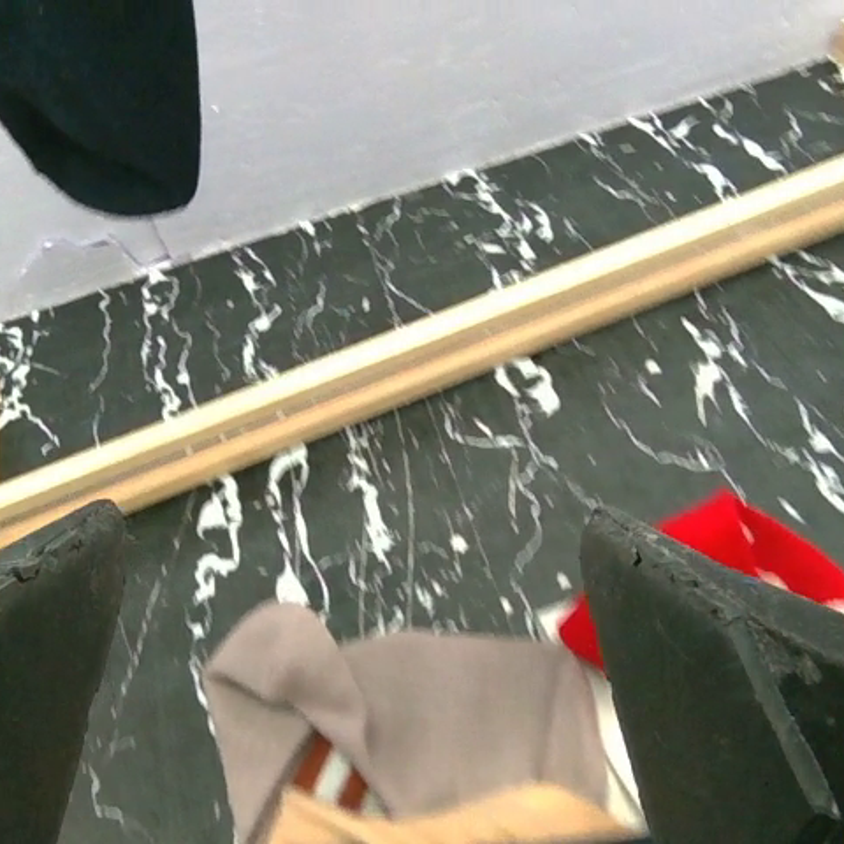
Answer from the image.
| the grey-beige sock at pixel (451, 713) axial distance ahead of gripper (m) | 0.02 |
| hand lateral shift for the grey-beige sock at pixel (451, 713) (m; use signs: + is right) | 0.04 |
